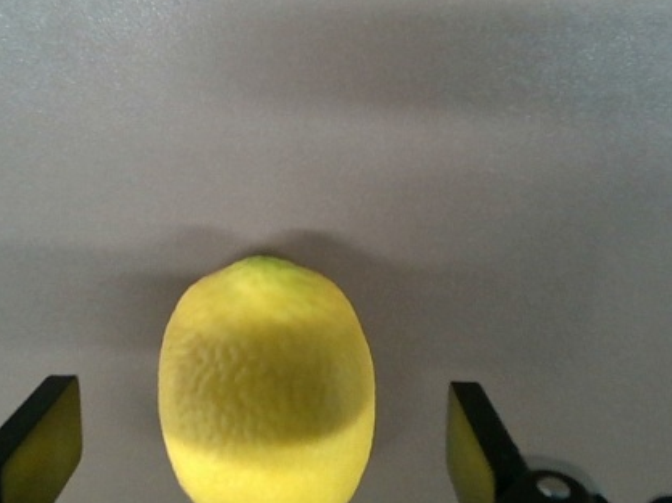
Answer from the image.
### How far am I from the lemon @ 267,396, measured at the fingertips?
About 0.4 in

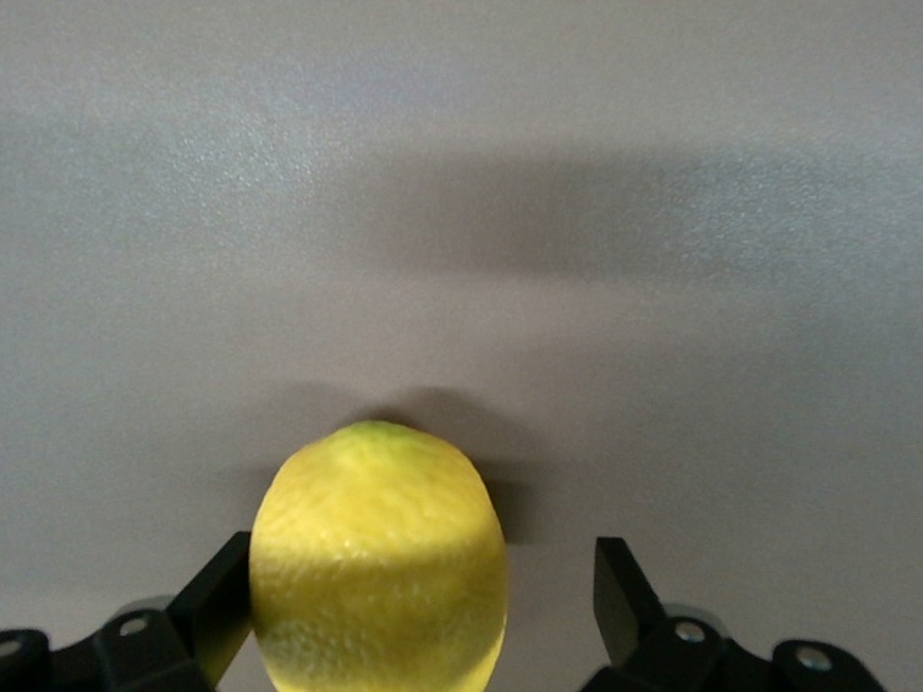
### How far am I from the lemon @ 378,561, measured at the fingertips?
About 2.1 in

